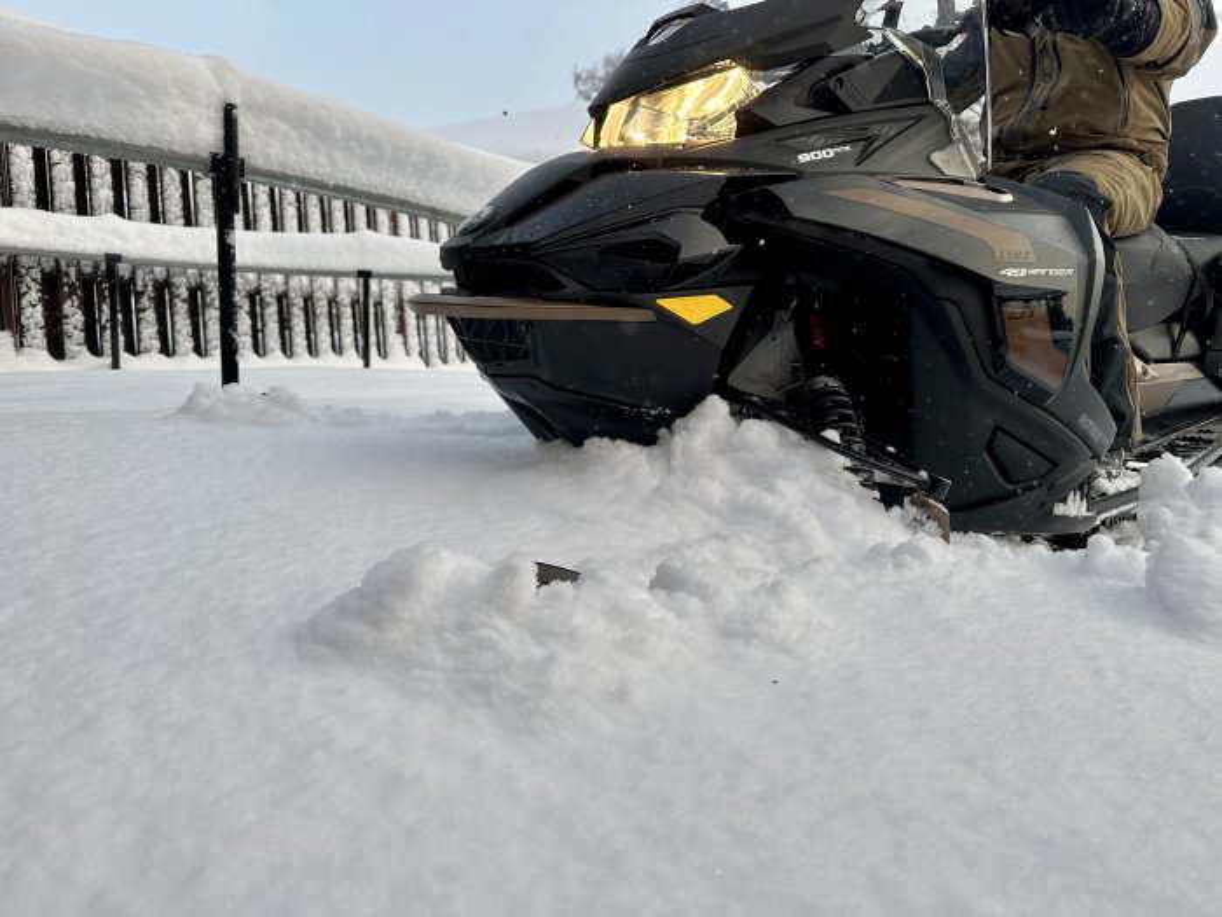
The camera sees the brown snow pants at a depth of 2.87 metres.
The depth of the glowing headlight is 2.29 metres.
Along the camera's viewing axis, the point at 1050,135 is 3.04 metres out.
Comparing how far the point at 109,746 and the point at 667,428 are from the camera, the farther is the point at 667,428.
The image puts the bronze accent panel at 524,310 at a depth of 2.19 metres.
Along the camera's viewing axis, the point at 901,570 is 1.92 metres out.
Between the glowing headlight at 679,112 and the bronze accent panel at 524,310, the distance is 0.43 metres.
